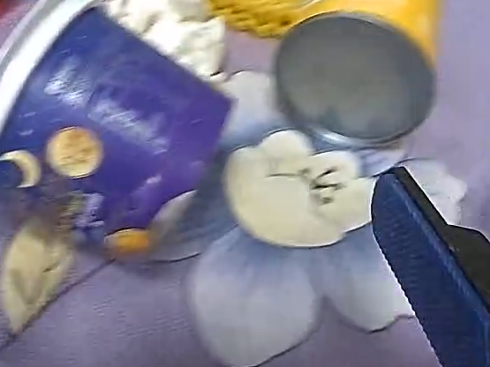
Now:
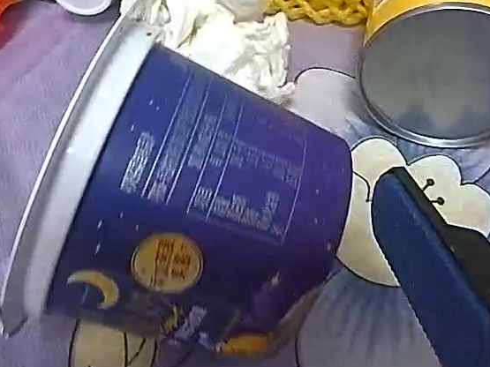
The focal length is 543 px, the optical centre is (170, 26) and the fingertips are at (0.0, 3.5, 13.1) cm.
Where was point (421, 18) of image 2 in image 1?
[323, 23]
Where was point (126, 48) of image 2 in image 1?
[69, 2]
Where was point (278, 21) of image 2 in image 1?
[217, 23]
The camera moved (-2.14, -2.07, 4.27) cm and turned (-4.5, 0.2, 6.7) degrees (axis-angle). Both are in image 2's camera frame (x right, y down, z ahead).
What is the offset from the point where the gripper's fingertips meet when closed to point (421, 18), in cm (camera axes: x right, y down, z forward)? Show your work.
Same point in image 1: (323, 23)
Lens distortion: too large to triangulate
Depth: about 15.6 cm
Right of the camera: about 7.8 cm
Down from the camera: about -0.2 cm
From the fingertips = (right, down, depth) - fingertips = (7.8, -0.2, 15.6) - (0.0, 3.5, 13.1) = (7.8, -3.7, 2.5) cm
Between the fingers? no
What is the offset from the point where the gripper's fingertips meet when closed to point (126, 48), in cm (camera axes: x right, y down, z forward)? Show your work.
Same point in image 1: (69, 2)
Lens distortion: small
Corrected for the turn = (69, 2) rotated by (4.5, -0.2, -6.7) degrees = (62, -29)
Parallax in y = -29 - 48 = -77 px
Pixels from centre = -29 - 26 = -55 px
Depth = (focal length * move down - pixels from centre * move ahead) / parallax = (543 * (-2.07) - (-55) * 4.27) / (-77) = (-1124.01 - (-234.85)) / (-77) = -889.16 / (-77) = 11.5 cm
Right of the camera = (x - centre x) * depth / focal length = (126 - 170) * 11.5 / 543 = -0.9 cm
Down from the camera = (y - centre y) * depth / focal length = (48 - 26) * 11.5 / 543 = 0.5 cm
From the fingertips = (right, down, depth) - fingertips = (-0.9, 0.5, 11.5) - (0.0, 3.5, 13.1) = (-0.9, -3.0, -1.6) cm
Between the fingers? no
